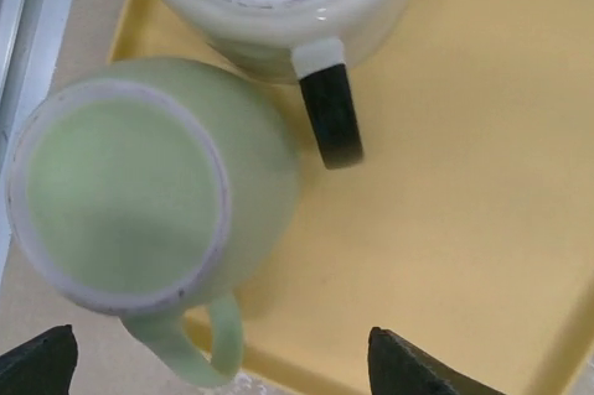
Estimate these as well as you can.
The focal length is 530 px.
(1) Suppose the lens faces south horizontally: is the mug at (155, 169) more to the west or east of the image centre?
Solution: east
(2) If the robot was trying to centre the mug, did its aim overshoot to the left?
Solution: no
